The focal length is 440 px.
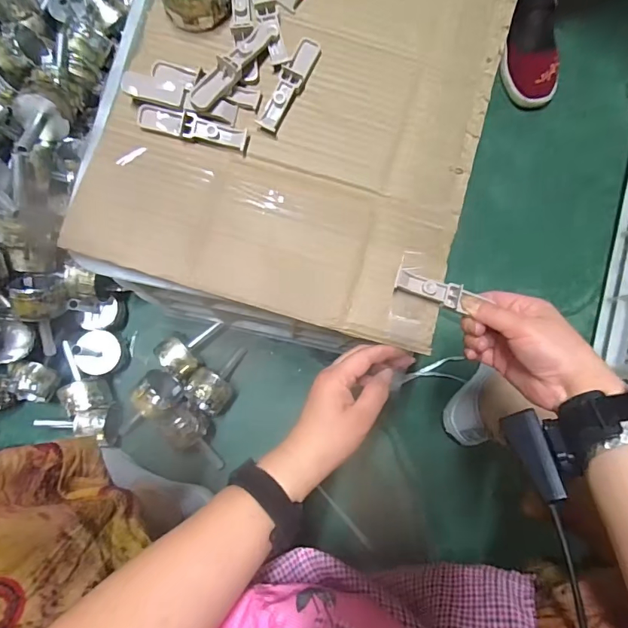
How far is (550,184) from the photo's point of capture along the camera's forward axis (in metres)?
0.75

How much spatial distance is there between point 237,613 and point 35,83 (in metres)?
0.61

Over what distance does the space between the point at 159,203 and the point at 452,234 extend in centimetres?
26.8

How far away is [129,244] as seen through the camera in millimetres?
383

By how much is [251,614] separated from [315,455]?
0.13 meters

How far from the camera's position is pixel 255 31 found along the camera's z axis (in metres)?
0.40

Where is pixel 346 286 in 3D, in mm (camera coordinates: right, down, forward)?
(29, -25, 389)

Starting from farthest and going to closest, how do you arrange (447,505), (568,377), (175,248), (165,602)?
1. (447,505)
2. (175,248)
3. (568,377)
4. (165,602)

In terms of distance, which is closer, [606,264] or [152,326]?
[152,326]

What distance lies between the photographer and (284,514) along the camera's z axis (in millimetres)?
619

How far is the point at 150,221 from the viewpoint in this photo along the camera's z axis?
1.277 ft

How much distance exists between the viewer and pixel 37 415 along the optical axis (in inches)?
25.05

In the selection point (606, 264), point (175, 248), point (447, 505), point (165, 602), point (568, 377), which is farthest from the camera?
point (606, 264)

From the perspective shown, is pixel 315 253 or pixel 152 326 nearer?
pixel 315 253

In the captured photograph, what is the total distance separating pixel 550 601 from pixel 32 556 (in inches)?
15.19

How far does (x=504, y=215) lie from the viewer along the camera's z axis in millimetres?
733

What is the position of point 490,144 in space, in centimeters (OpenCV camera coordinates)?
(29.6, -28.5, 72.9)

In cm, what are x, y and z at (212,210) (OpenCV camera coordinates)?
(-9.2, -9.4, 39.5)

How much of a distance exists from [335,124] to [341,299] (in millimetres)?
166

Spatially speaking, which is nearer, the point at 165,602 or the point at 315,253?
the point at 165,602

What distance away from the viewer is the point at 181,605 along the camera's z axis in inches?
10.39

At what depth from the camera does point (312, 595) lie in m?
0.32

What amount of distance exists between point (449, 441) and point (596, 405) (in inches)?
15.25
